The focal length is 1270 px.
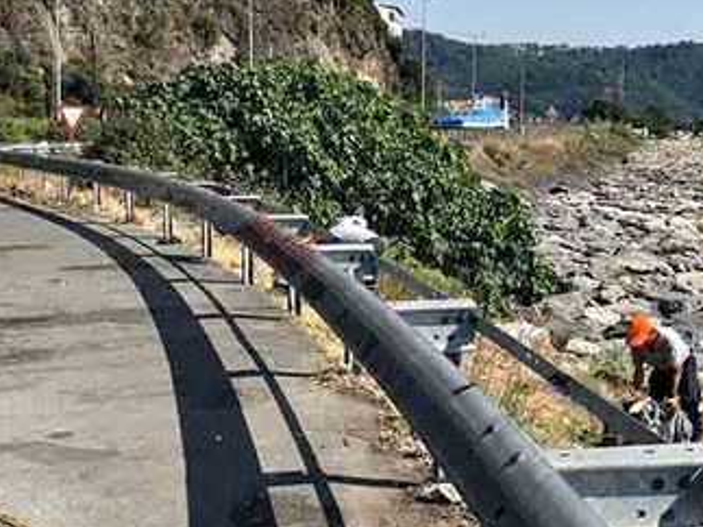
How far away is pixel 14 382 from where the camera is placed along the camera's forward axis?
7.34 m

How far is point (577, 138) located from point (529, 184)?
2087 centimetres

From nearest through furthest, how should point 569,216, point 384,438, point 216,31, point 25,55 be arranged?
point 384,438, point 569,216, point 25,55, point 216,31

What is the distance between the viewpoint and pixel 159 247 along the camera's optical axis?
13.3 m

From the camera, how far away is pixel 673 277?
2489cm

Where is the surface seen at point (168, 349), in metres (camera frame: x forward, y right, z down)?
(8.13, -1.16, 0.55)

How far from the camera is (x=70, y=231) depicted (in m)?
14.9

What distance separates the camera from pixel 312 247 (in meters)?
7.82

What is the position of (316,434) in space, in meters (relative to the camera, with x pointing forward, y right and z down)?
(6.04, -0.17, 0.81)

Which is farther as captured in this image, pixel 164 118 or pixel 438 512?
pixel 164 118

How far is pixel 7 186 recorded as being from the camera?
74.4 ft

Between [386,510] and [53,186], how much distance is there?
698 inches

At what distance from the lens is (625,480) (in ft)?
11.5

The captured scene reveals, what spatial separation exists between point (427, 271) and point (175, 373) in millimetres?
7680

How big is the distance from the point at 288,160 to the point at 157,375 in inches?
449

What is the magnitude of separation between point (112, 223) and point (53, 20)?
5069 cm

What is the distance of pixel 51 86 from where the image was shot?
5909 cm

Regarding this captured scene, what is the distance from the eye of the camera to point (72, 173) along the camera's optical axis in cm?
1736

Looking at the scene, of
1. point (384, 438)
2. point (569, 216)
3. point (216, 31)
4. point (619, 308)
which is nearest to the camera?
point (384, 438)

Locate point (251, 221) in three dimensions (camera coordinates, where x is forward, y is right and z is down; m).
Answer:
(9.18, -0.71, -0.30)

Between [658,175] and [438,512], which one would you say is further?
[658,175]

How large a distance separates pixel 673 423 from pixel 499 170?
49297 millimetres

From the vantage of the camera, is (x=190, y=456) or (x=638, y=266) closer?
(x=190, y=456)
